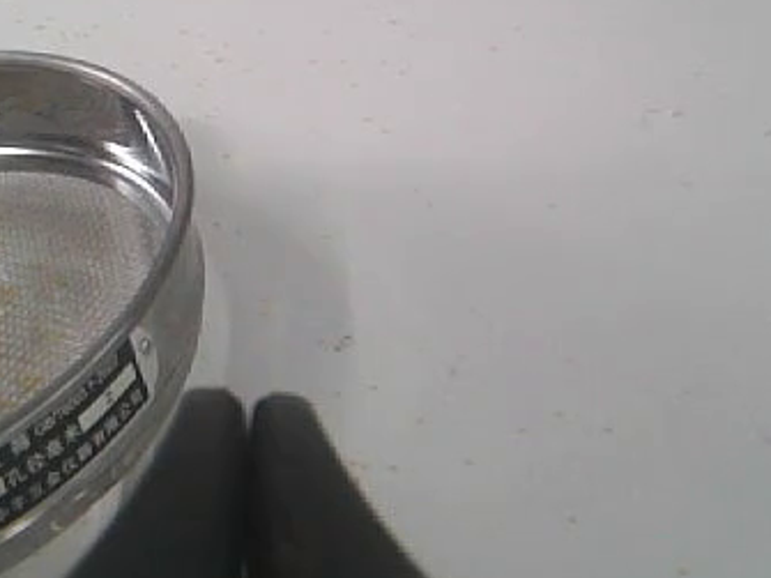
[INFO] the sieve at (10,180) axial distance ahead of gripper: 300 mm
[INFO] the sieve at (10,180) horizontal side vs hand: left
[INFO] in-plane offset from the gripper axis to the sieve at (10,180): 85 mm to the left, 78 mm down
